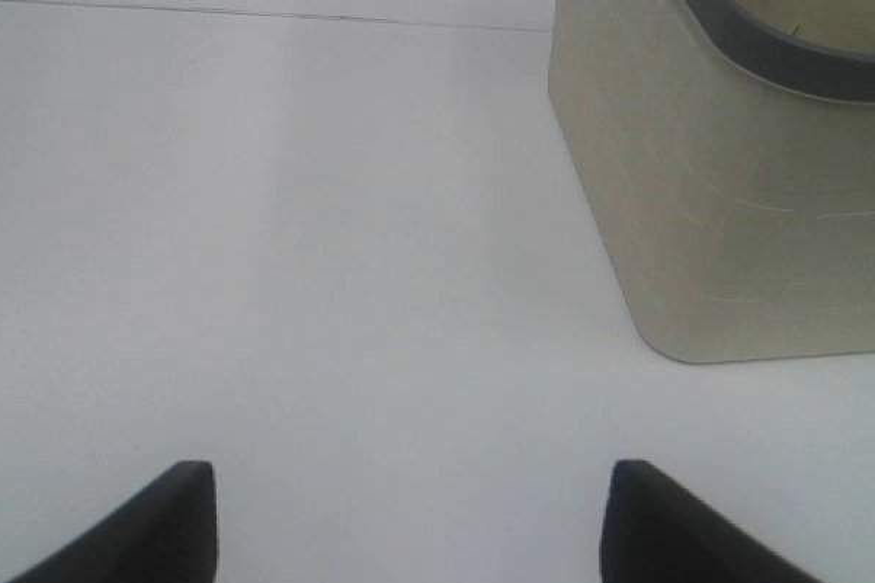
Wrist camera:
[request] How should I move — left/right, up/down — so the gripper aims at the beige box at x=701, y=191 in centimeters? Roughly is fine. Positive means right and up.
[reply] (14, 1)
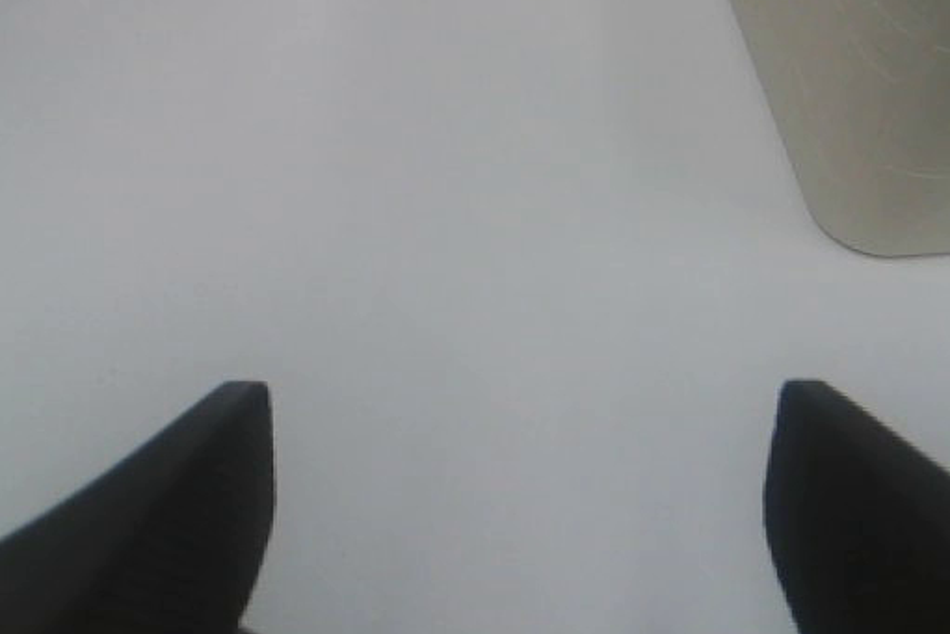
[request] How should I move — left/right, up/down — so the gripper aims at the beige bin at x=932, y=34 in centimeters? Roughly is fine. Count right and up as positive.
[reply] (15, 1)
